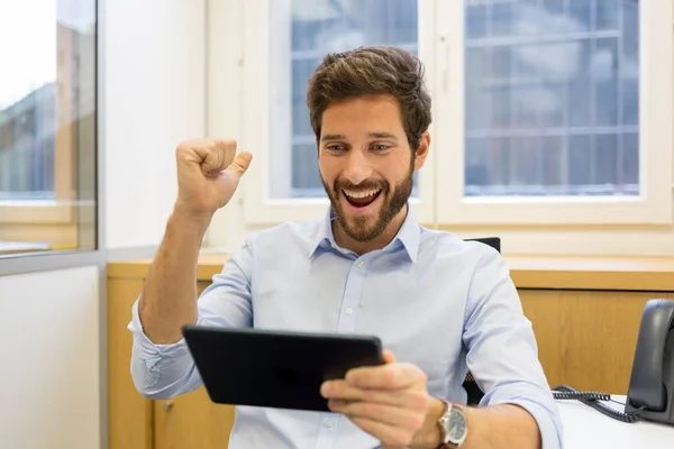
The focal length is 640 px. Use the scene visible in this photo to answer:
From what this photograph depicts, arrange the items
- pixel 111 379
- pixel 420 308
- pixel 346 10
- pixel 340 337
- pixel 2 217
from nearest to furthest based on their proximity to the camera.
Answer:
1. pixel 340 337
2. pixel 420 308
3. pixel 2 217
4. pixel 111 379
5. pixel 346 10

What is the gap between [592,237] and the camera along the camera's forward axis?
2.22 metres

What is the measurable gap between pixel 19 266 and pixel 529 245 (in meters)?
1.64

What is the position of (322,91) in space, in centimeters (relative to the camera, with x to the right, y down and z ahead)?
(-3, -27, 130)

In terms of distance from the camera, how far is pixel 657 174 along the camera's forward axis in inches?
84.8

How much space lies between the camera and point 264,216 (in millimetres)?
2570

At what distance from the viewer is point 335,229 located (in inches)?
54.2

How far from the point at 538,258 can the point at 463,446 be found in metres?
1.33

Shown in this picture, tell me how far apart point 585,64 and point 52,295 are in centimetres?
192

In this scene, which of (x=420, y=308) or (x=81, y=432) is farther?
(x=81, y=432)

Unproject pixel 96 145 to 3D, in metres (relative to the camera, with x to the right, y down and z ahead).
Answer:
(-0.75, -0.25, 1.99)

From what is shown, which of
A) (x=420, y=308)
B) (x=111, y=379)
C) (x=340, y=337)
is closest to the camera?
(x=340, y=337)

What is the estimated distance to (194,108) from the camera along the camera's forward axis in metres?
2.58

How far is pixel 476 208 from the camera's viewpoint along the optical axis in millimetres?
2320

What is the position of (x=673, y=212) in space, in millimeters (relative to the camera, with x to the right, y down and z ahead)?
(1129, -40, 2137)

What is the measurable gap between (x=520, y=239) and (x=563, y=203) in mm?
193

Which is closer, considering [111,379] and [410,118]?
[410,118]

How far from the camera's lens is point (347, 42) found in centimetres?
256

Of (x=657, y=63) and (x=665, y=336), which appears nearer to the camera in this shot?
(x=665, y=336)

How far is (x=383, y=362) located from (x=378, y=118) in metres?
0.68

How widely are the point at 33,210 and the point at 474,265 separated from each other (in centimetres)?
125

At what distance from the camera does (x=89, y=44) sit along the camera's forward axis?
6.46ft

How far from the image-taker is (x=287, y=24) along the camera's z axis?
8.60 feet
